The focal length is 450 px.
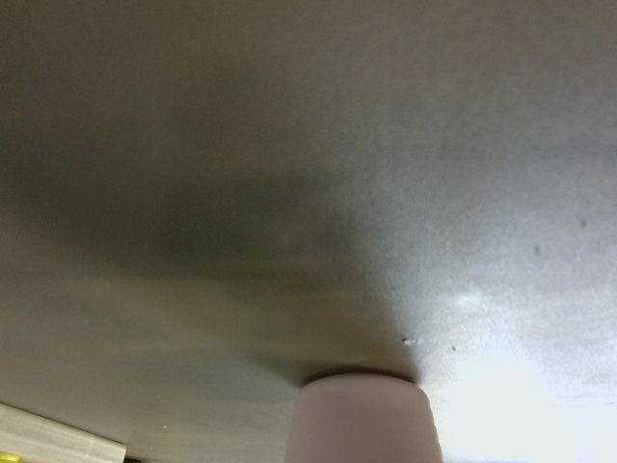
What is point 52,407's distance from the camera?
262mm

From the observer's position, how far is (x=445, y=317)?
13.3cm

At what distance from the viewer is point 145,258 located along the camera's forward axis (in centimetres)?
11.2

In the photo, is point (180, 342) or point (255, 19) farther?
point (180, 342)

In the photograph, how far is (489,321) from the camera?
0.436 ft

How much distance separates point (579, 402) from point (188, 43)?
8.82 inches

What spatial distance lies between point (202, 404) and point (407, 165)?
0.203 metres

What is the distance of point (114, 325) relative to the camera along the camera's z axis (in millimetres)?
150

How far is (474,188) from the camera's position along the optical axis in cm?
8.4

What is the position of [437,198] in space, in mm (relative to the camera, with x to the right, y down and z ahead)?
(25, -6, 87)

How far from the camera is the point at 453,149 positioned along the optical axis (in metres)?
0.076

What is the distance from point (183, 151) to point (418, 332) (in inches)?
3.83

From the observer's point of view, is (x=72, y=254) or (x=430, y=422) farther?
(x=430, y=422)

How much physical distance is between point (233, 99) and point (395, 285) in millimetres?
69

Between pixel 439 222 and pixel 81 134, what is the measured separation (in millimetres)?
70

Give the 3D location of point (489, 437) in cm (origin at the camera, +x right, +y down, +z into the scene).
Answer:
(11.1, 12.9, 27.6)

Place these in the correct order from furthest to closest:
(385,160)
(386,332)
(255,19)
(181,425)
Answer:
(181,425), (386,332), (385,160), (255,19)

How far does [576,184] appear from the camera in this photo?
8.2cm

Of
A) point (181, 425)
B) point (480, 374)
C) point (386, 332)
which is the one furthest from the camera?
point (181, 425)

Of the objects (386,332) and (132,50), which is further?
(386,332)

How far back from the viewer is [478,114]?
0.069 meters

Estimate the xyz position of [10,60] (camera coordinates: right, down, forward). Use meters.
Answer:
(-0.044, -0.025, 0.065)

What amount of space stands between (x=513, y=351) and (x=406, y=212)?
9.1 centimetres
